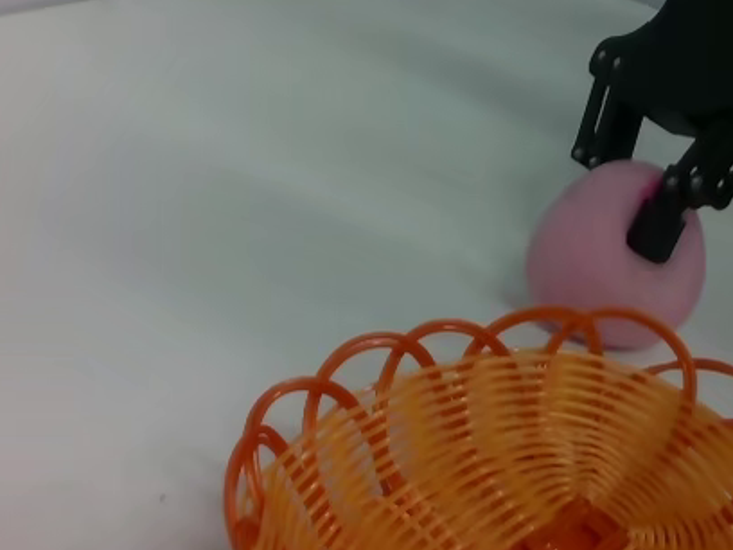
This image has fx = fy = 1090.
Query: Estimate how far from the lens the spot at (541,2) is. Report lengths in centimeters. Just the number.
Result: 76.9
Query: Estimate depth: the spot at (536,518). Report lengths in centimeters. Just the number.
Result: 28.9
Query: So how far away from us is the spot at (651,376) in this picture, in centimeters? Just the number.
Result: 31.4
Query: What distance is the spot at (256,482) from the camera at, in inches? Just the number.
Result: 9.5
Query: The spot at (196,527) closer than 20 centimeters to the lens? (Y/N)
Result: N
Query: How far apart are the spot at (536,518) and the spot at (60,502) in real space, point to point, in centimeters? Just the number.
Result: 12.1
